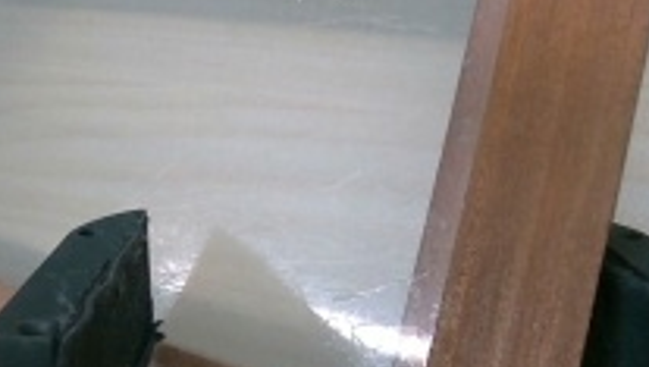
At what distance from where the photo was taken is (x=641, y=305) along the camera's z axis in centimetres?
7.4

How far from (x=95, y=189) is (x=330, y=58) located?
7.8cm

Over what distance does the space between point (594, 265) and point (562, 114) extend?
18 millimetres

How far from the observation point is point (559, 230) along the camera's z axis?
0.254 ft

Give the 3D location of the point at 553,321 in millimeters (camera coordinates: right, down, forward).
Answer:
(25, 15, 75)

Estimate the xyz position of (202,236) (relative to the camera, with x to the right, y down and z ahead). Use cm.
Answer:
(-3.2, 1.4, 17.7)

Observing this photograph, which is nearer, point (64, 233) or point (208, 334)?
point (208, 334)

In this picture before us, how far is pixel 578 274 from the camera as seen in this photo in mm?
75

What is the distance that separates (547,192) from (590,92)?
13mm

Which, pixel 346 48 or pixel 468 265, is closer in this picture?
pixel 468 265

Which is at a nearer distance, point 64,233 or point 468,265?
point 468,265

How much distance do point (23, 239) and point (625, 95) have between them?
171 millimetres

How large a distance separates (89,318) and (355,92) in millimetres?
125

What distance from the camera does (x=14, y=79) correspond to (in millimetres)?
230

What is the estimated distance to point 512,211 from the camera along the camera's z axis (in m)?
0.08

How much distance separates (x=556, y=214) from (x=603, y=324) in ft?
0.05

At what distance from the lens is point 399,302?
15.0 cm

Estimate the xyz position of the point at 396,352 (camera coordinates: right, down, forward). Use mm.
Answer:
(15, 35, 141)

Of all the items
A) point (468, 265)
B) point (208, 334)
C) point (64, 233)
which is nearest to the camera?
point (468, 265)

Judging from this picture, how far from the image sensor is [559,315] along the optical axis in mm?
75

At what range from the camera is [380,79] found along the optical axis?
7.28 inches

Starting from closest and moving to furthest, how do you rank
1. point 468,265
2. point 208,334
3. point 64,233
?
point 468,265 < point 208,334 < point 64,233

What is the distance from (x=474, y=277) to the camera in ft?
0.26
